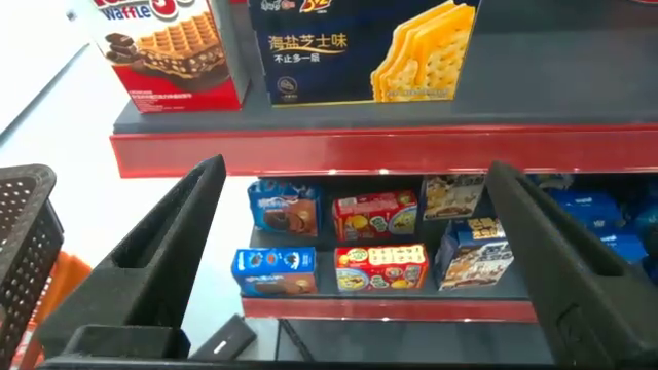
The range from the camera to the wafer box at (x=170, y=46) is 0.24 metres.
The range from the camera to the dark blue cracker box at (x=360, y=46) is 0.24 metres.
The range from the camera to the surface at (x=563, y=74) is 0.29 metres.
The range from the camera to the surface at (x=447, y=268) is 0.50 metres.
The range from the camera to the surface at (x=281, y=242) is 0.62 metres.
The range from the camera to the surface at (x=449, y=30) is 0.23 metres.
